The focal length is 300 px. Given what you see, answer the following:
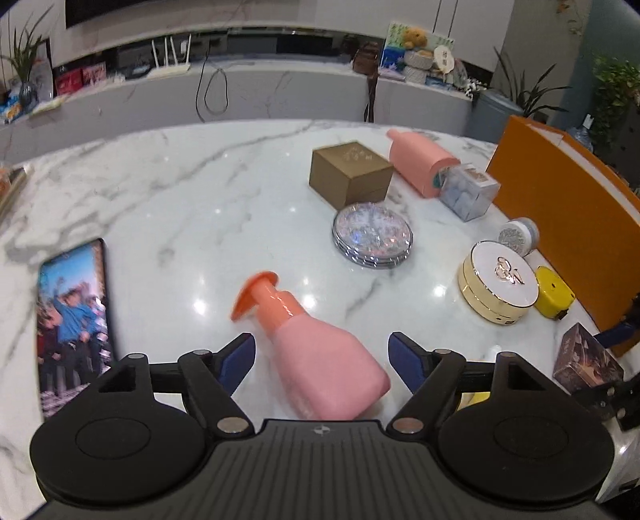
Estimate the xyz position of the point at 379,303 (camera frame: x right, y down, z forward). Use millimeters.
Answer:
(42, 26, 216)

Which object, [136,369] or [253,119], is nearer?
[136,369]

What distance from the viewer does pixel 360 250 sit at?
0.764 ft

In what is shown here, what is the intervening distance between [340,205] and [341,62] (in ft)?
4.733

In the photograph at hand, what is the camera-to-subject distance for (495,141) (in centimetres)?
118.5

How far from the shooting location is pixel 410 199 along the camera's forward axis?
1.020ft

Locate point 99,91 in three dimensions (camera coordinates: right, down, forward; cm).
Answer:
(-101.4, -80.5, 89.3)

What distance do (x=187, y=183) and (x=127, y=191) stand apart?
0.240 ft

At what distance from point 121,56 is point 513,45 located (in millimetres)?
2204

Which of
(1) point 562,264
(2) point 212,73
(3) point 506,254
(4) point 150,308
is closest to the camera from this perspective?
(4) point 150,308

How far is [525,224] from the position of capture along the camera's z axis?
248 millimetres

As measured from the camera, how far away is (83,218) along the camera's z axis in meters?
0.236

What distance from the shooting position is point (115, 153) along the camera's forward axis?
32.4cm

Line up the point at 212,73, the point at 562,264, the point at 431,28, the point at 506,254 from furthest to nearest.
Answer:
the point at 431,28, the point at 212,73, the point at 562,264, the point at 506,254

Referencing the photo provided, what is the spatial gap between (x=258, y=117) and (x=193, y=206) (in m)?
1.134

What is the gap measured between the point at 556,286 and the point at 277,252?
0.868 feet

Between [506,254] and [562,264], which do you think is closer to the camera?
[506,254]

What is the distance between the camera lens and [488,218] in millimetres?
314

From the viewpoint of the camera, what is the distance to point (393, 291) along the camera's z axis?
224 millimetres

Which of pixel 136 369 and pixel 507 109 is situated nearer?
pixel 136 369

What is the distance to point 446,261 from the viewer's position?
255 mm

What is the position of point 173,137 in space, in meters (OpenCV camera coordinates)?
(-0.211, -0.186, 0.358)

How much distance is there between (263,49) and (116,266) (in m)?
1.474
